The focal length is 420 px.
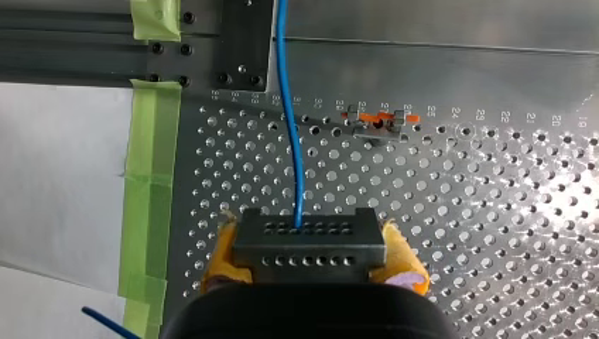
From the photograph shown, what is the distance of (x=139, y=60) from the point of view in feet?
1.39

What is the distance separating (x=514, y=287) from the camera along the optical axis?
1.195 ft

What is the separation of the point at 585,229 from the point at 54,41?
0.53 meters

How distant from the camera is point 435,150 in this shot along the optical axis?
373 mm

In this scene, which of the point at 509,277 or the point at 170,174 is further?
the point at 170,174

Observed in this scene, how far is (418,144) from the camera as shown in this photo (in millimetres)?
374

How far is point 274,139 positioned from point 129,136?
0.15 m

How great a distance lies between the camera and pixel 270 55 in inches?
15.52

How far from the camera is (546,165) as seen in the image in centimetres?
35.6

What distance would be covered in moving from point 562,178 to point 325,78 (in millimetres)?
218

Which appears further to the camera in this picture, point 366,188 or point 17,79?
point 17,79

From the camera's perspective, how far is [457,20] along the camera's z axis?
0.36 metres

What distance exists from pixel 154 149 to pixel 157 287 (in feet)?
0.45

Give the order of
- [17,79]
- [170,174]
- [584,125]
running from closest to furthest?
[584,125]
[170,174]
[17,79]

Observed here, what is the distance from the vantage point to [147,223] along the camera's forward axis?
424 mm

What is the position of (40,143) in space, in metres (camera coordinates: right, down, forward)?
(-0.271, -0.040, 0.444)

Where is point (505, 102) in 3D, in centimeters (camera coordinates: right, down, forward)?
(17.2, -6.7, 36.0)
